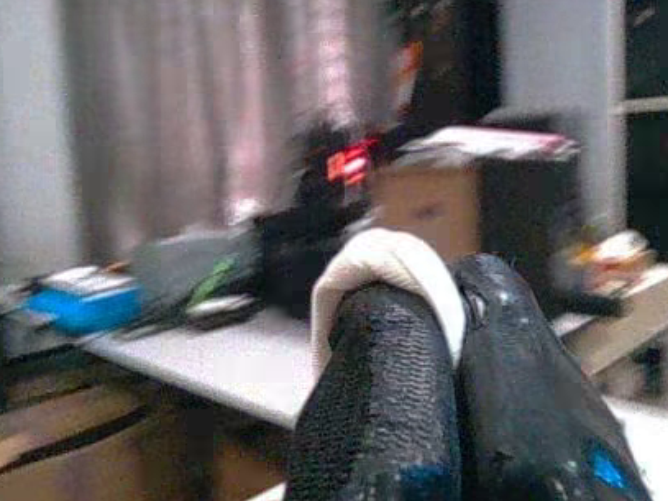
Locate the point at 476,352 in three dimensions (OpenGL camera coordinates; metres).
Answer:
(0.016, -0.011, -0.074)

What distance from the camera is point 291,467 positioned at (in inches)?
2.61

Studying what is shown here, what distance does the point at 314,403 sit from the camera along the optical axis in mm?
70

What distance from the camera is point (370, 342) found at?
0.071 metres

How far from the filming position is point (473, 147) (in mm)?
1096

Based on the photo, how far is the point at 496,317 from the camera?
77 millimetres

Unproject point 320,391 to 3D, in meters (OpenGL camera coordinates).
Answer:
(-0.001, -0.015, -0.071)

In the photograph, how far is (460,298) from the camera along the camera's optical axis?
8.1cm

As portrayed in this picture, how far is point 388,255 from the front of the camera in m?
0.085

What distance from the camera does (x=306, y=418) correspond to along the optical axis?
2.72 inches

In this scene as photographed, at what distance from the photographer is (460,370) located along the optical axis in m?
0.073
